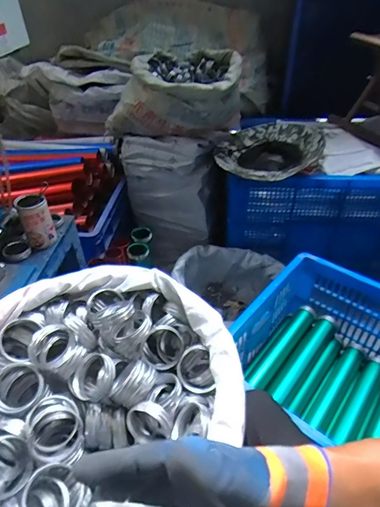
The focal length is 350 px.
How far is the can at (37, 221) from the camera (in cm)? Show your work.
Opposite edges: (26, 194), (47, 248)
Actual span ~ 12.7 cm
Span in the image = sqrt((47 - 26)**2 + (248 - 194)**2) = 58 px
Depth = focal length * actual span / span in the image = 350 * 12.7 / 58 = 76.6 cm
